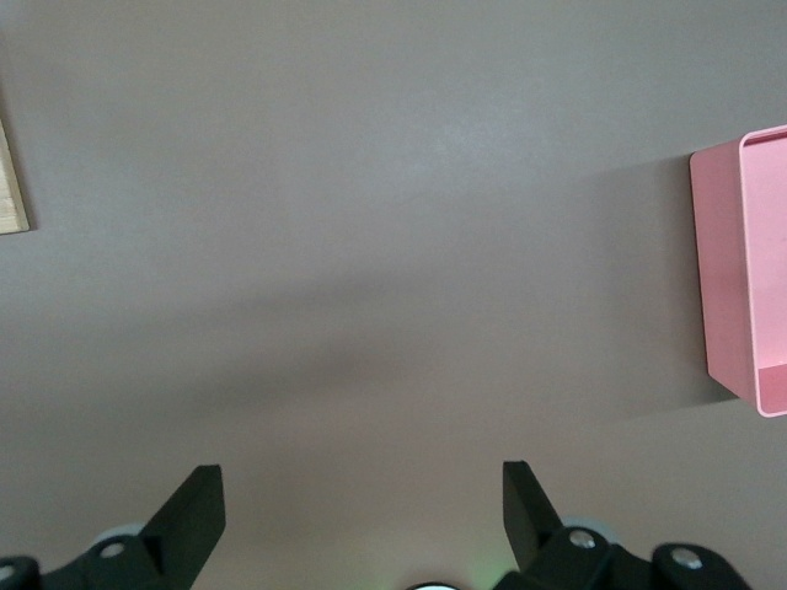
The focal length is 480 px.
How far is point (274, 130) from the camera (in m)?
0.579
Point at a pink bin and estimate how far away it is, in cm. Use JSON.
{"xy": [739, 177], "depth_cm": 50.6}
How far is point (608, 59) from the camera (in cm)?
56.4
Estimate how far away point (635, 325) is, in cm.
62.5
